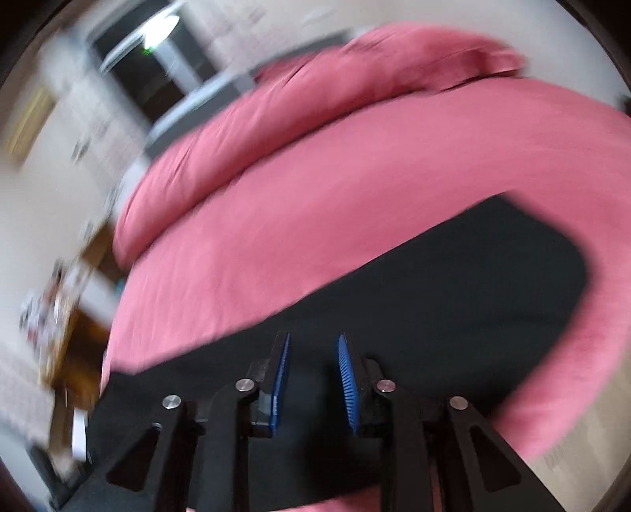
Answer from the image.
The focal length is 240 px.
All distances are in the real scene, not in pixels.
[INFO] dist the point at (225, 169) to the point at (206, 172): 5.9 centimeters
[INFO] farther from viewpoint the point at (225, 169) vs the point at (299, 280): The point at (225, 169)
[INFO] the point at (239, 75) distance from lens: 126.2 centimeters
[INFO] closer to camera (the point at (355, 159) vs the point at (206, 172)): The point at (355, 159)
